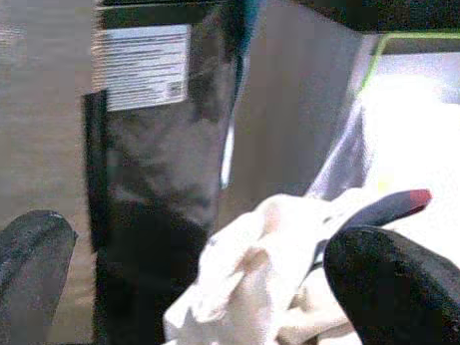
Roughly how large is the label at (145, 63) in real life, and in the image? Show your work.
Physical size ≈ 4.7 cm
Edge pixels: (143, 27), (148, 107)
Size in pixels = √((148 − 143)² + (107 − 27)²) = 80 px
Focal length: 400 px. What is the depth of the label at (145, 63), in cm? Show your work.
Distance = focal length × physical size ÷ size in pixels = 400 × 4.7 ÷ 80 = 23.5 cm
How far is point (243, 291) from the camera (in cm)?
19.1
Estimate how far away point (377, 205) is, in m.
0.21
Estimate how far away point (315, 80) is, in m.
0.56
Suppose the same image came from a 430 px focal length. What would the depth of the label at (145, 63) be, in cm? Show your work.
Distance = focal length × physical size ÷ size in pixels = 430 × 4.7 ÷ 80 = 25.3 cm
